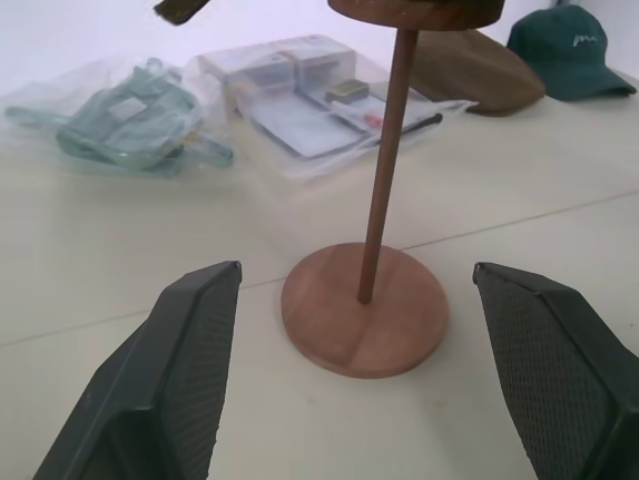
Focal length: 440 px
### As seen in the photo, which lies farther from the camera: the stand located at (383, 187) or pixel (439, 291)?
It would be pixel (439, 291).

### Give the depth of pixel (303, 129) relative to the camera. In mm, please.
I'd estimate 576 millimetres.

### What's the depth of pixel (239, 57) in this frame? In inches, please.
Roughly 25.2 inches.

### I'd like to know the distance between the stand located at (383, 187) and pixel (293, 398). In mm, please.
About 159 millimetres.

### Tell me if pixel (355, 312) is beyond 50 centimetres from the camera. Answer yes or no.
no

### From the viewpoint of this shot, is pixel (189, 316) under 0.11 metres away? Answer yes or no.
yes

